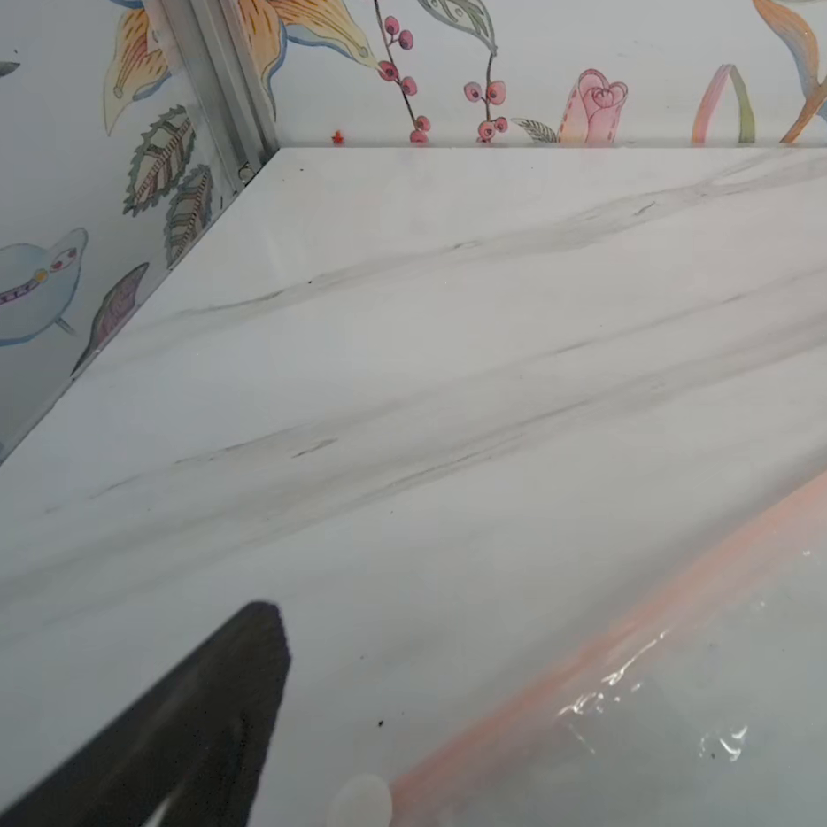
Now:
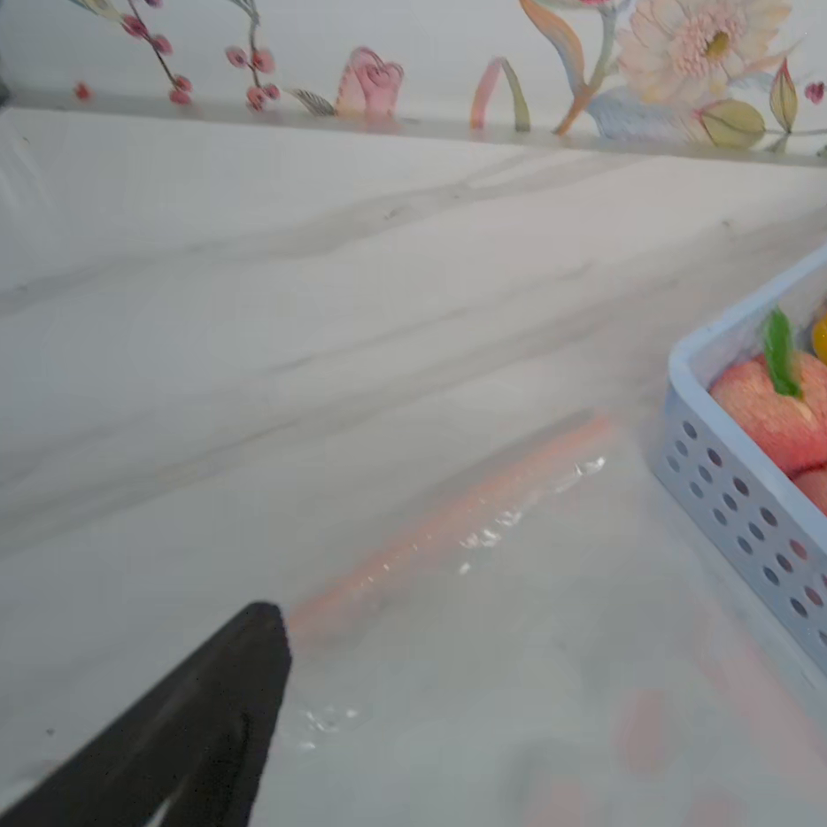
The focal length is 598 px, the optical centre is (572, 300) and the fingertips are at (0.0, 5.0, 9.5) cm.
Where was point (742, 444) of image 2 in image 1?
out of view
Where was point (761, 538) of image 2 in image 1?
out of view
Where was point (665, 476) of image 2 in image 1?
out of view
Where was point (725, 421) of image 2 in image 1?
out of view
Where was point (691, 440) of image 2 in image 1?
out of view
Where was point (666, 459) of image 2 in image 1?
out of view
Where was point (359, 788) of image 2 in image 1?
out of view
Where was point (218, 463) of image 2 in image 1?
[517, 439]
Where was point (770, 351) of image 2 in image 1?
out of view
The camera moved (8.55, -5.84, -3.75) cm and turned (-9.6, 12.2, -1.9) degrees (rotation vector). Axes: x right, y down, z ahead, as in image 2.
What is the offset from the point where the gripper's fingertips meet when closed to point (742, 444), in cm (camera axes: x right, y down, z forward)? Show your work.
Match in image 1: out of view, so can't triangulate
Depth ≈ 22.2 cm
Right of the camera ≈ 6.3 cm
Down from the camera ≈ 5.0 cm
From the fingertips = (right, down, depth) - fingertips = (6.3, 5.0, 22.2) - (0.0, 5.0, 9.5) = (6.3, 0.0, 12.7) cm
Would the fingertips close on that exact spot? no
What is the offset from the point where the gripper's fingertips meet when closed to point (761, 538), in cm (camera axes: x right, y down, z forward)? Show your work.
Match in image 1: out of view, so can't triangulate
Depth ≈ 24.3 cm
Right of the camera ≈ 7.7 cm
Down from the camera ≈ 9.1 cm
From the fingertips = (right, down, depth) - fingertips = (7.7, 9.1, 24.3) - (0.0, 5.0, 9.5) = (7.7, 4.1, 14.8) cm
Would the fingertips close on that exact spot? no
